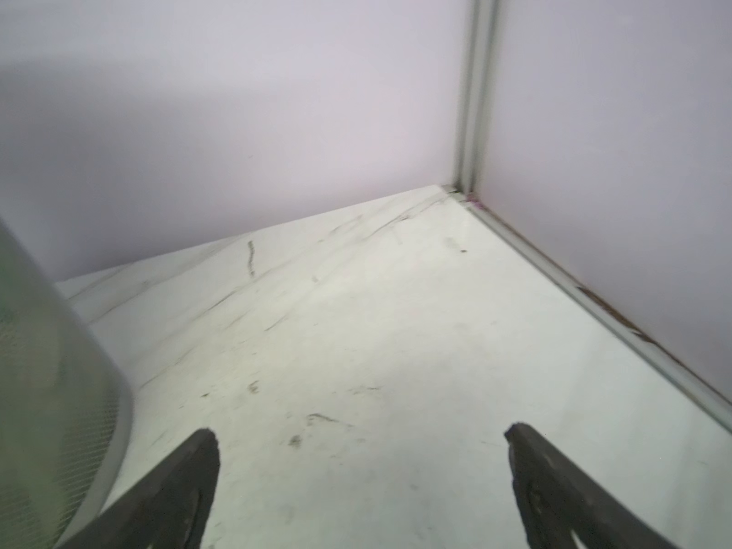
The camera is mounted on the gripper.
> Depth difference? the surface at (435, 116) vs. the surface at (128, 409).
The surface at (435, 116) sits 195 mm further back.
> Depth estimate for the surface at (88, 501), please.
Looks like 183 mm.
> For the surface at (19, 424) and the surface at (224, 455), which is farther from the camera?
The surface at (224, 455) sits farther back.
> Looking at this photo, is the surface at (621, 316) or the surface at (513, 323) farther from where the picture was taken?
The surface at (621, 316) is more distant.
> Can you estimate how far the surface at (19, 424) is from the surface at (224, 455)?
~104 mm
